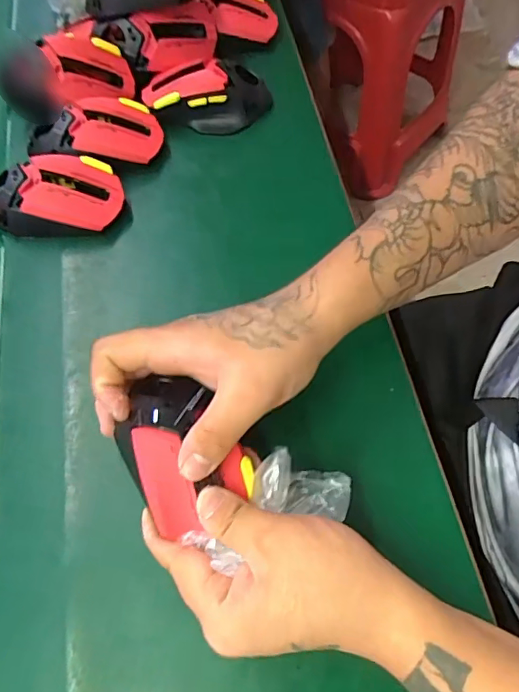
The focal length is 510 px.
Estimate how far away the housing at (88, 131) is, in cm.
46.2
